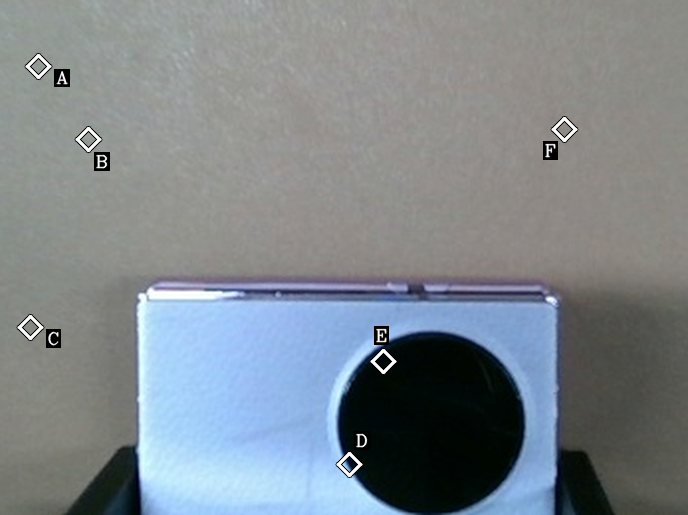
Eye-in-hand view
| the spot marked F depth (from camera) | 14 cm |
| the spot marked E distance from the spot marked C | 7 cm |
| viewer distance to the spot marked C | 16 cm |
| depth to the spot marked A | 15 cm |
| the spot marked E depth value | 13 cm |
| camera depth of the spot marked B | 15 cm |
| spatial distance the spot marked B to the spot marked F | 9 cm |
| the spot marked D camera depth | 13 cm |
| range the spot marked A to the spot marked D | 10 cm |
